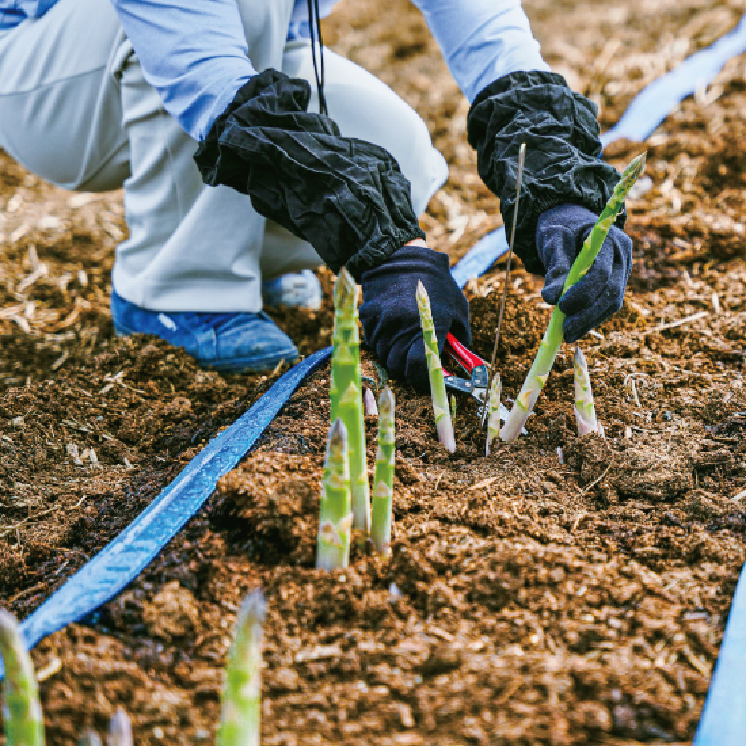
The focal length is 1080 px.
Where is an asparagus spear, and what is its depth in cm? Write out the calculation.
Position in the image: (558, 316)
Endpoints: (506, 441), (644, 153)
Size in the image = √((644 - 506)² + (441 - 153)²) = 319 px
Real size ≈ 26.7 cm
Depth = focal length × real size / size in the image = 1080 × 26.7 / 319 = 90.4 cm
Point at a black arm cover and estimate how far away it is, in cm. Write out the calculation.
Position in the image: (311, 175)
Endpoints: (224, 113), (403, 243)
Size in the image = √((403 - 224)² + (243 - 113)²) = 221 px
Real size ≈ 21.0 cm
Depth = focal length × real size / size in the image = 1080 × 21.0 / 221 = 102.6 cm
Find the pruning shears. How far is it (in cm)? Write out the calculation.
Position in the image: (469, 369)
Endpoints: (445, 338), (524, 433)
Size in the image = √((524 - 445)² + (433 - 338)²) = 124 px
Real size ≈ 11.7 cm
Depth = focal length × real size / size in the image = 1080 × 11.7 / 124 = 101.9 cm
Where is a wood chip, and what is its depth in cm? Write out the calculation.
Position in the image: (676, 323)
Endpoints: (639, 334), (708, 312)
Size in the image = √((708 - 639)² + (334 - 312)²) = 72 px
Real size ≈ 8.1 cm
Depth = focal length × real size / size in the image = 1080 × 8.1 / 72 = 121.5 cm
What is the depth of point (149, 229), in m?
1.275
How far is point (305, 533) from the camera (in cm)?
82.5
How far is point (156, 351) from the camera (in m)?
1.184
